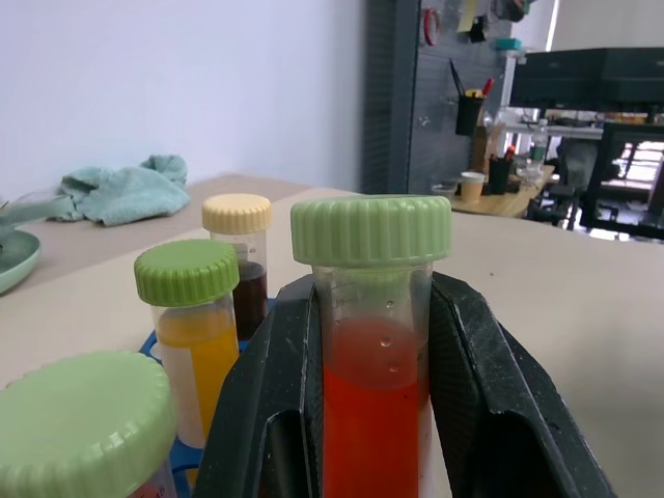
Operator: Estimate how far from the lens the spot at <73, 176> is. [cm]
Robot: I'd say 54.6 cm.
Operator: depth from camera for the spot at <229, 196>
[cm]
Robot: 21.1 cm, roughly.
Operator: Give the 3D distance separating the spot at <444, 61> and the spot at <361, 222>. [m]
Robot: ~1.243 m
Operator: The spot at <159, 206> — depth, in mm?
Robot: 563 mm or so.
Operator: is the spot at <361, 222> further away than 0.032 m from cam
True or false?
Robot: True.
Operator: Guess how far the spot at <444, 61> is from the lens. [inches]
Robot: Maybe 45.3 in.
